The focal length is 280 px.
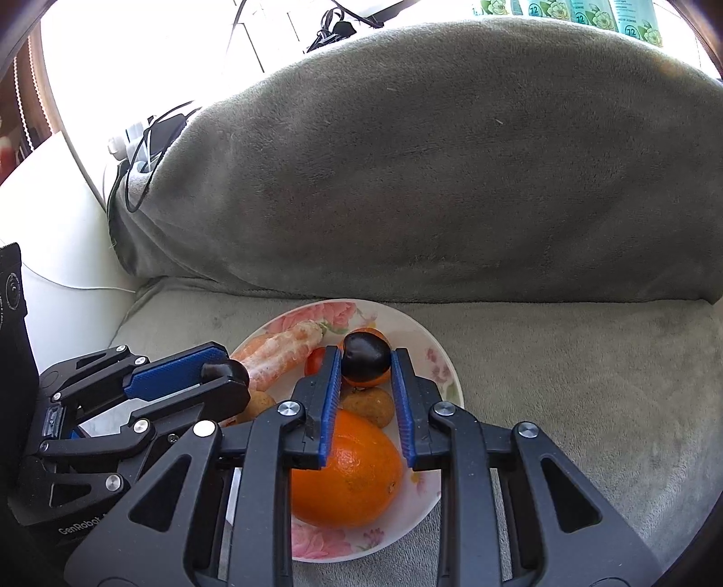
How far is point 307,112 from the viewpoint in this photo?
0.427ft

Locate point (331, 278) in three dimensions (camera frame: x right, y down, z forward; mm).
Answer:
(-27, -6, 238)

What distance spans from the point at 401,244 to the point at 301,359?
103 millimetres

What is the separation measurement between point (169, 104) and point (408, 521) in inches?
32.22

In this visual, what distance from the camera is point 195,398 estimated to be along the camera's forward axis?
3.55 inches

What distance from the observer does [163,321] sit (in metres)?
0.33

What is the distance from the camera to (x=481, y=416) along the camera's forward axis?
146 mm

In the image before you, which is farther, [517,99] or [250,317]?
[250,317]

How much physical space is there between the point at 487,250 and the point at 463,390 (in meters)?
0.09

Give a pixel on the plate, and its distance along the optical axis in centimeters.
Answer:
[445, 375], 14.5 centimeters

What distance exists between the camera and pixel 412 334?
172 mm

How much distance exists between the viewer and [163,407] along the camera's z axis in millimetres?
81

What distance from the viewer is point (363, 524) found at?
0.09 metres

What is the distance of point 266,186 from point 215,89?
728 mm

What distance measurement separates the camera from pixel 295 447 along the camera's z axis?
0.07 m

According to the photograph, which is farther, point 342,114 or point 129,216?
point 129,216

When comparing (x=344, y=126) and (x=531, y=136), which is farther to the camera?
(x=344, y=126)

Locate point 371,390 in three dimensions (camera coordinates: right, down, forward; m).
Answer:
(0.005, 0.063, 0.157)
